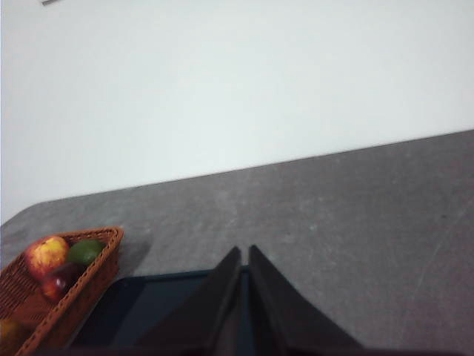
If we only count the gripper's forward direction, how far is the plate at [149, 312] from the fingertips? 25.9 centimetres more.
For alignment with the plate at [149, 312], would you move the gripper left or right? Pretty sure it's left.
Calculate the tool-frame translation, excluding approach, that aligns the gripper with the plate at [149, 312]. Shift 12.9 centimetres left and 26.9 centimetres down.
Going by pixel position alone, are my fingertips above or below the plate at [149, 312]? The fingertips appear above the plate at [149, 312] in the picture.
